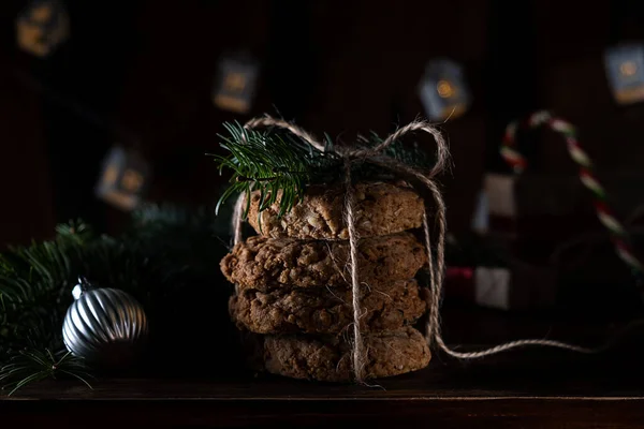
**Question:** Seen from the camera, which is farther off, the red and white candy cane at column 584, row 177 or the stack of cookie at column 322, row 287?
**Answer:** the red and white candy cane

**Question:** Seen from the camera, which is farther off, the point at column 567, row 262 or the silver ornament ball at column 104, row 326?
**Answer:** the point at column 567, row 262

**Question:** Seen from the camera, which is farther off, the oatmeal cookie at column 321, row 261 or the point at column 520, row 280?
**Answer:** the point at column 520, row 280

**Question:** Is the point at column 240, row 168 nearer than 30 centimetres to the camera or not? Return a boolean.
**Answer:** false

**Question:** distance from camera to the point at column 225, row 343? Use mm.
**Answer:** 494 millimetres

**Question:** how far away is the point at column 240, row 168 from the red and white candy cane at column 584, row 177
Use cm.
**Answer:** 28.6 centimetres

